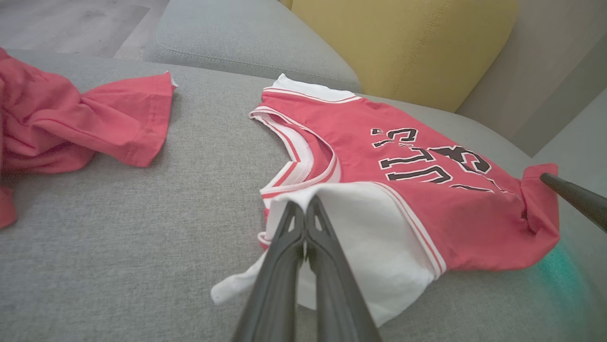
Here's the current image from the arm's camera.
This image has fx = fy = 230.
Question: i need the depth for the yellow cushion @ (403, 42)
Answer: 0.593 m

Question: Between the collar @ (304, 162) and the spot at pixel (70, 139), what's closest to the camera?
Answer: the spot at pixel (70, 139)

Question: how far apart the yellow cushion @ (403, 42) and the spot at pixel (70, 139)
Answer: 0.695 m

Question: Quick one: the spot at pixel (106, 254) or the spot at pixel (435, 311), which is farther out from the camera?
Answer: the spot at pixel (435, 311)

